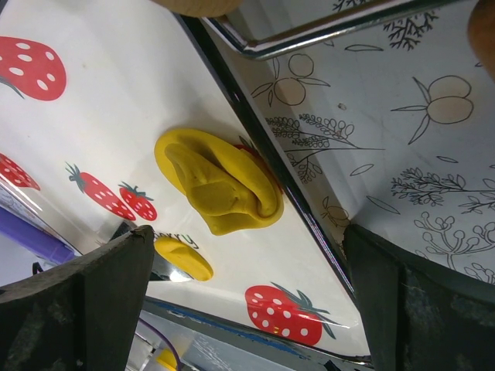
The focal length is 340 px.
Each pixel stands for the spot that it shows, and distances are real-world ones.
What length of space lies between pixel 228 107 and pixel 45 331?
89mm

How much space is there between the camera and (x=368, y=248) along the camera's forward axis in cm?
11.8

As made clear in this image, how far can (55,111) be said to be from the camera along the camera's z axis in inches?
7.79

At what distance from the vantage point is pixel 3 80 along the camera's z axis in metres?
0.197

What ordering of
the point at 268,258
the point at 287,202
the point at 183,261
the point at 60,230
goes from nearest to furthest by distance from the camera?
the point at 287,202, the point at 268,258, the point at 183,261, the point at 60,230

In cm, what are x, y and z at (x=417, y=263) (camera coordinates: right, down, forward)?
(4.9, 2.2, 9.4)

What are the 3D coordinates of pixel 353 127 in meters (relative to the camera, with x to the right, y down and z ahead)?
(0.034, -0.019, 0.109)

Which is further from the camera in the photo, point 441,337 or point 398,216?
point 398,216

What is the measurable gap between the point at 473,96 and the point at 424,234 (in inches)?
2.40

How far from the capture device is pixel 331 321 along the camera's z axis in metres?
0.222

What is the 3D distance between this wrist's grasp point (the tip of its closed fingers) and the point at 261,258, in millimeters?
62

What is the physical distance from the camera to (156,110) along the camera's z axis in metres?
0.149

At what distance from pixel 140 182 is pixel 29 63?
0.085m

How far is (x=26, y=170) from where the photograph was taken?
31.1 centimetres

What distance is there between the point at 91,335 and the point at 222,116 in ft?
0.280

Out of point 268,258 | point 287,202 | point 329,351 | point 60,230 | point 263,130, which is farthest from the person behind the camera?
point 60,230

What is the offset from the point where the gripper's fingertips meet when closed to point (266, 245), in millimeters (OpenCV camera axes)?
(10, 15, 41)

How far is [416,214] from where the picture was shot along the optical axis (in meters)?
0.123

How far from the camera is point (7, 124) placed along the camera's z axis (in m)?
0.250

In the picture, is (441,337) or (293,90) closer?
(441,337)

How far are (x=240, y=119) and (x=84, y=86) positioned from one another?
0.091 metres

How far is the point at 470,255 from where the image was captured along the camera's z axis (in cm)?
12.4

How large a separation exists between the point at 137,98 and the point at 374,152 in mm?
102

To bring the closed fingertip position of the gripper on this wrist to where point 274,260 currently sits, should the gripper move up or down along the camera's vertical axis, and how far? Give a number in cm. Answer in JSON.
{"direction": "down", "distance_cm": 2.4}

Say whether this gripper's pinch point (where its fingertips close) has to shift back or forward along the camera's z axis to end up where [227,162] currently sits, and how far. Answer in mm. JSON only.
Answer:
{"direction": "back", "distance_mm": 19}

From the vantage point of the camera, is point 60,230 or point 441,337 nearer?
point 441,337

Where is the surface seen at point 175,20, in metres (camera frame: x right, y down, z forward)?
(-0.024, -0.054, 0.109)
